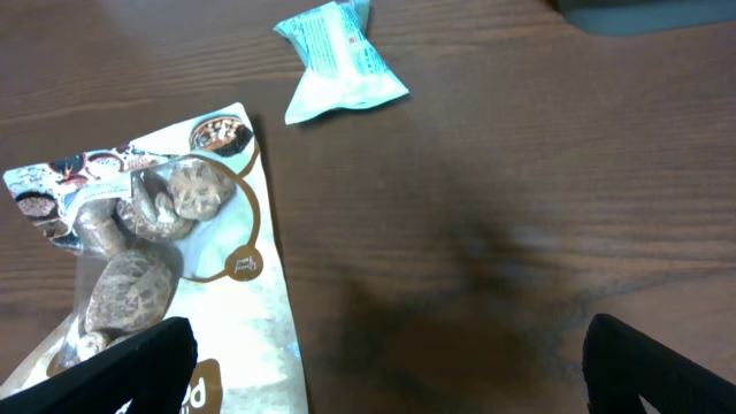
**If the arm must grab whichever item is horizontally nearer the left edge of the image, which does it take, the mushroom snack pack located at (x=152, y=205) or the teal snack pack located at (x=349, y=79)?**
the mushroom snack pack

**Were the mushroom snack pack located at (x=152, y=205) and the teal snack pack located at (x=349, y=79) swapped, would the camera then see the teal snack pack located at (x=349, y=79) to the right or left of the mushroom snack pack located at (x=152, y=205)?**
left

